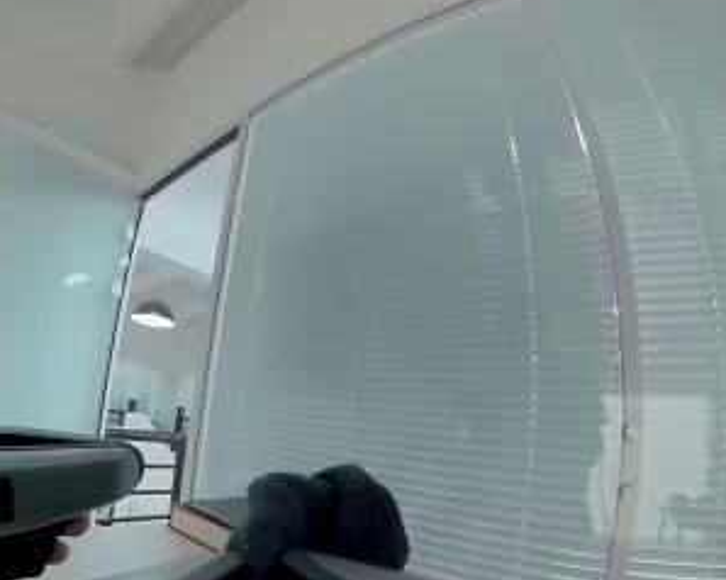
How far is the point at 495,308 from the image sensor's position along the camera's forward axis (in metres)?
0.730

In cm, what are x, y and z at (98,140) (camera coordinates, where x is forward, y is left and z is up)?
(178.2, 144.8, 95.6)

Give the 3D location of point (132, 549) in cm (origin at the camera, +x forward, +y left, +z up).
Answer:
(43.3, 37.6, -43.0)

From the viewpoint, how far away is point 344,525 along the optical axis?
10.3 centimetres

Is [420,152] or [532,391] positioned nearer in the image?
[532,391]

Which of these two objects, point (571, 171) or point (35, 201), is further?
point (35, 201)

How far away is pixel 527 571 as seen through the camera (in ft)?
1.654

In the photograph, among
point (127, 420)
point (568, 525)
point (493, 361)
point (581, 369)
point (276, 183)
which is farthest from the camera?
point (127, 420)

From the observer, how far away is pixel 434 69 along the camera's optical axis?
1.049 m

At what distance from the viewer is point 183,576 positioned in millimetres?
63

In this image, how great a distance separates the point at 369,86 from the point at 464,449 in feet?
3.553

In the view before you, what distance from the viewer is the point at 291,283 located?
1.047 meters

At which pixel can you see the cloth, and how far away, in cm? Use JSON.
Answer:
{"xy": [320, 512], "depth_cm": 10.1}

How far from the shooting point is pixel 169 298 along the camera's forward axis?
2.136m

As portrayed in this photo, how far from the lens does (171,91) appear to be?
1993mm

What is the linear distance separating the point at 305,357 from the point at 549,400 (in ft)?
1.865

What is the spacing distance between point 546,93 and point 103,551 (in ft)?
4.222

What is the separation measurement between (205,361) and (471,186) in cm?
92.4
